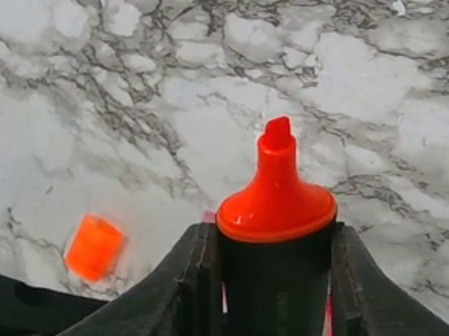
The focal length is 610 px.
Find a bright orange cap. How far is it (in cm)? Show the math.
Position in the image: (281, 208)
Edge pixels: (216, 220), (298, 173)
Span in pixels = √((298 - 216)² + (220 - 173)²) = 95 px
Actual span ≈ 2.2 cm
Depth = focal length · actual span / span in pixels = 610 · 2.2 / 95 = 14.1 cm
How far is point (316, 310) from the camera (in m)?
0.153
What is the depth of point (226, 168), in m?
0.337
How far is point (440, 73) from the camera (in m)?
0.296
